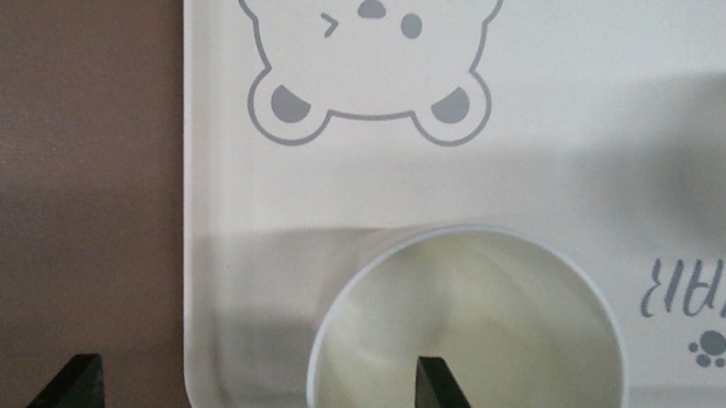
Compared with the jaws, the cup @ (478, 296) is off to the right.
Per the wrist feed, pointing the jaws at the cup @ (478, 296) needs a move up.
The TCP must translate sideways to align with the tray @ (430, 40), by 0.063 m right.
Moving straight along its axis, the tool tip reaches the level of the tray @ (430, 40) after 0.051 m.
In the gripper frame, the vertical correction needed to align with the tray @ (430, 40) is 0.114 m up.
